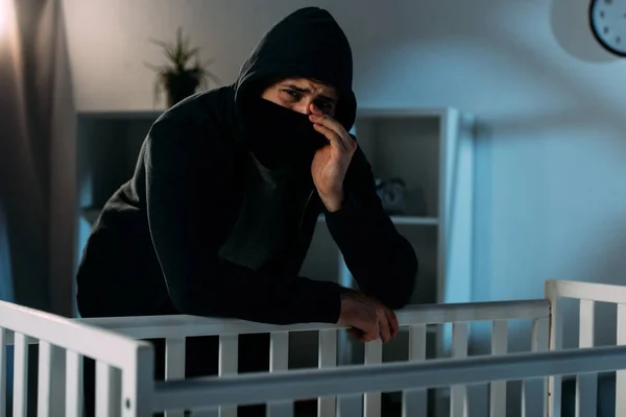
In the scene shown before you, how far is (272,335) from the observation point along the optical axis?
5.09 ft

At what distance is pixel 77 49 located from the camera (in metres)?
3.54

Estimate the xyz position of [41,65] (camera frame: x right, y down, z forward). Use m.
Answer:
(-1.01, -0.53, 3.51)

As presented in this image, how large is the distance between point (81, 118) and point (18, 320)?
74.8 inches

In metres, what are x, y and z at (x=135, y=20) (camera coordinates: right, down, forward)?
(-0.65, -0.69, 3.46)

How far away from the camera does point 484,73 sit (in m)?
2.97

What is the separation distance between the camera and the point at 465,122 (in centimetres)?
290

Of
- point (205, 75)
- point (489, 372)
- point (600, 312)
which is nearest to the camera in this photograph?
point (489, 372)

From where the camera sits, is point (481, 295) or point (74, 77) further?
point (74, 77)

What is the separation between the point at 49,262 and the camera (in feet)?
11.5

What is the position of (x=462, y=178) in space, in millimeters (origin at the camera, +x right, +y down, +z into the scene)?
(456, -91, 2881)

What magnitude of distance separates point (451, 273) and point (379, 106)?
24.7 inches

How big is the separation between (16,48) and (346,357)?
1630 mm

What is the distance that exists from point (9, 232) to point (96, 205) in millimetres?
384

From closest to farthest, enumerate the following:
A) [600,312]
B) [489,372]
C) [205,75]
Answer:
[489,372]
[600,312]
[205,75]

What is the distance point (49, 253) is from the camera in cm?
350

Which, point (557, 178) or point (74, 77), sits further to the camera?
point (74, 77)

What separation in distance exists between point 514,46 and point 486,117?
23cm

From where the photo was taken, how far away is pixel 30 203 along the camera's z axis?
3455 mm

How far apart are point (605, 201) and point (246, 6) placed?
54.3 inches

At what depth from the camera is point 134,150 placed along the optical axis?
3.34 metres

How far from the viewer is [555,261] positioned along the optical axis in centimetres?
290
